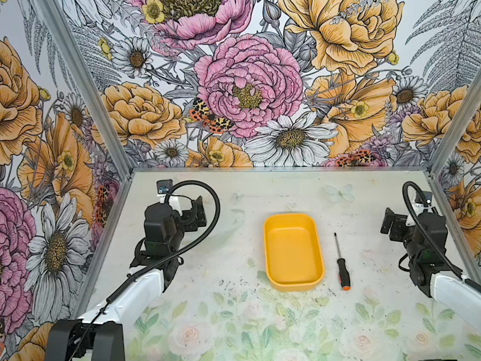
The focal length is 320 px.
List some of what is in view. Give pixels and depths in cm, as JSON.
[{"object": "black orange-tipped screwdriver", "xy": [345, 281], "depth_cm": 92.4}, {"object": "yellow plastic bin", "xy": [294, 261], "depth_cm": 97.8}]
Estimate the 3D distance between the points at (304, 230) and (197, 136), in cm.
51.2
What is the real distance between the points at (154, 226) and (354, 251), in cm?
63.1
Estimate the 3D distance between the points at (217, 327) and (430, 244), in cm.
57.1
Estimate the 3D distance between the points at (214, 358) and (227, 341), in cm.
5.1
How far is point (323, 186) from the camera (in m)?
1.192
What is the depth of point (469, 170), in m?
1.079
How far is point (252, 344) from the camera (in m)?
0.836
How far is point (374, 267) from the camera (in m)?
0.981
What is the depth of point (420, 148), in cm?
122.3
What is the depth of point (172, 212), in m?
0.675
